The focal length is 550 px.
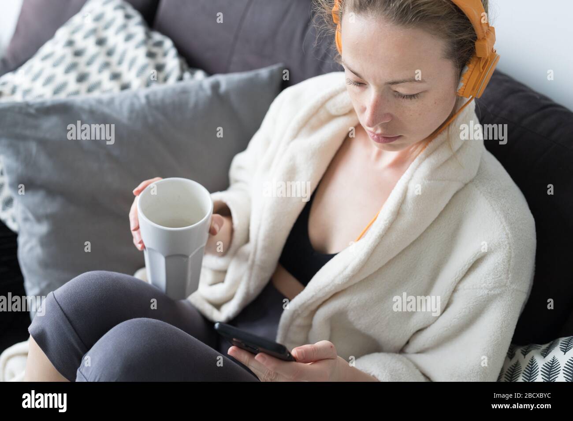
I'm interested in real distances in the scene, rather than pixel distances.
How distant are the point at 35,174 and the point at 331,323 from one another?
74cm

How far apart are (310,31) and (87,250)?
0.76 meters

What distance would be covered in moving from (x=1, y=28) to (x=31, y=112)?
126 cm

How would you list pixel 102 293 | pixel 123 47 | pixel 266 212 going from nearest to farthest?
pixel 102 293 < pixel 266 212 < pixel 123 47

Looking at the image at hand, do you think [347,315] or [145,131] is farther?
[145,131]

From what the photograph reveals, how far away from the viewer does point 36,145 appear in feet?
4.13

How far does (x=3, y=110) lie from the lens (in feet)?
4.13

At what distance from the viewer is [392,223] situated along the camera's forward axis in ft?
3.38

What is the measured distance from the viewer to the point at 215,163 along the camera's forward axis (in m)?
1.39

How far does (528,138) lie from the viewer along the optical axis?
42.6 inches

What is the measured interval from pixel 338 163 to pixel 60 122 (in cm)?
65

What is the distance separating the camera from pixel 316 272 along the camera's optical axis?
1.14 m

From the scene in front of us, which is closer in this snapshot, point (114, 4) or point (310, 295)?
point (310, 295)

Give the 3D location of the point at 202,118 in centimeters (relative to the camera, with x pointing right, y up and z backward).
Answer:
(-21, 23, -138)

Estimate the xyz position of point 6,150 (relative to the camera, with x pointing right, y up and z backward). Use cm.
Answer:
(-63, 14, -125)

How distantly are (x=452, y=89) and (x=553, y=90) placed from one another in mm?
455

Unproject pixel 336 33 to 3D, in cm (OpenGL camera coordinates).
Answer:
(9, 32, -101)

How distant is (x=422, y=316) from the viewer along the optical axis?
3.40 ft

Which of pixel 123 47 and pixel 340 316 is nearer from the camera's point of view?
pixel 340 316

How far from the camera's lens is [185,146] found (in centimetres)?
136

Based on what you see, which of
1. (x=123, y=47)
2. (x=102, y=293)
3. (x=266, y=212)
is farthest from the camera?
(x=123, y=47)

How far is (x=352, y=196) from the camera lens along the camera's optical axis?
44.9 inches

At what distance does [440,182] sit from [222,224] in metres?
0.47
